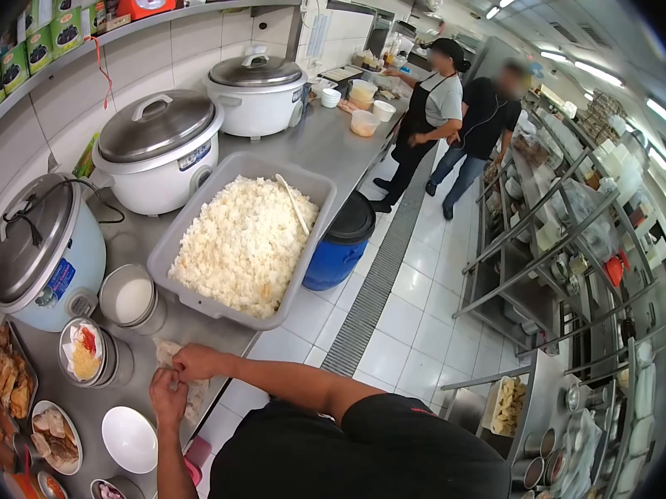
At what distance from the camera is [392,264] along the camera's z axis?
1.969 metres

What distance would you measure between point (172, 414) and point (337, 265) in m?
1.056

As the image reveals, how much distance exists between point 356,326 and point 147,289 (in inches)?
54.22

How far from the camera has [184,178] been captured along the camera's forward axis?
2.111 ft

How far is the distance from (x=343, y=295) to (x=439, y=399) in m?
1.037

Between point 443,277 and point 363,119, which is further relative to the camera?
point 443,277

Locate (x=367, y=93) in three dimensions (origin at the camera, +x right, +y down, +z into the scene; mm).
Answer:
(213, -911, 1294)

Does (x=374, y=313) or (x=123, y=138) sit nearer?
(x=123, y=138)

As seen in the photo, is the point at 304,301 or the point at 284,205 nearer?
the point at 284,205

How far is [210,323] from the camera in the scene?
2.108 ft

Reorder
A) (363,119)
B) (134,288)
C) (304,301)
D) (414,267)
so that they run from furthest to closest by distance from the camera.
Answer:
1. (414,267)
2. (304,301)
3. (363,119)
4. (134,288)

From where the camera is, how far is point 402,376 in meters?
1.504

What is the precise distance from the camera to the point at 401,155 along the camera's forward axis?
186.7 centimetres

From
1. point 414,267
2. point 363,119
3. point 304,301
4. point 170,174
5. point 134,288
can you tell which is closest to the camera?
point 134,288

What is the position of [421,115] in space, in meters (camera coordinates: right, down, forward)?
(0.626, -0.943, 1.547)

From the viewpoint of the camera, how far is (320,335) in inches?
59.86

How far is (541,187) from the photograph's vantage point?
193.1 centimetres

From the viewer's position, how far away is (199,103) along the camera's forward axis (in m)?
0.623

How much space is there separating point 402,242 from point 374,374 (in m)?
1.105

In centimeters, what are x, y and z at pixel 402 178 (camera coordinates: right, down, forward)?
(56.1, -57.1, 196.3)

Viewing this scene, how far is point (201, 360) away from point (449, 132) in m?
1.733

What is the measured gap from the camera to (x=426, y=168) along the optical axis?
2823 mm

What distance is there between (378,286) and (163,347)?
1.544m
